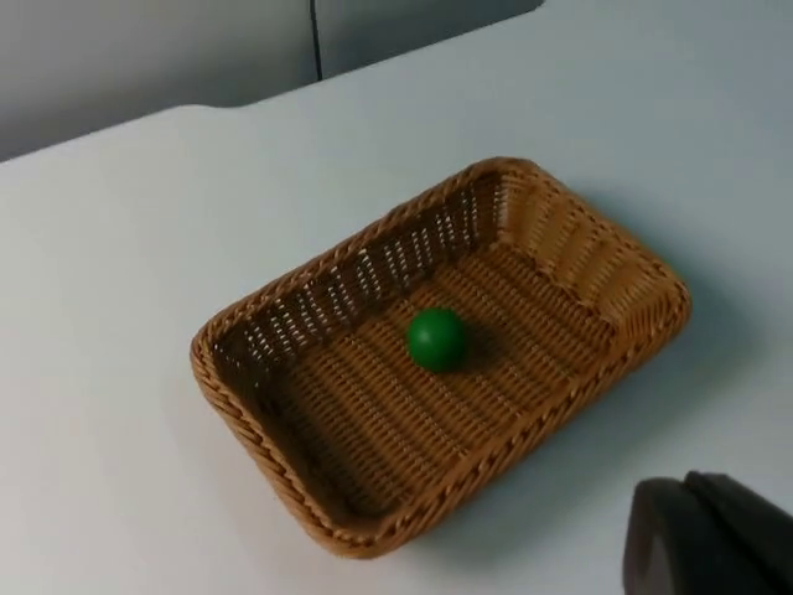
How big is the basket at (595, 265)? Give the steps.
Real size ≈ 29.5 cm
Edges: (260, 468), (601, 215)
Size in the image = √((601 − 260)² + (468 − 215)²) = 425 px
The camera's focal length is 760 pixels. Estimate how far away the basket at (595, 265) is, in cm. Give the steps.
Distance from the camera = focal length × real size / size in the image = 760 × 29.5 / 425 = 52.8 cm
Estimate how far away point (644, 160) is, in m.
0.683
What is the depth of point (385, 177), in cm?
67.7
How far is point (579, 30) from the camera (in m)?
0.804
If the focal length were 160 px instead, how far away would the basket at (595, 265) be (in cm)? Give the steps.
Distance from the camera = focal length × real size / size in the image = 160 × 29.5 / 425 = 11.1 cm
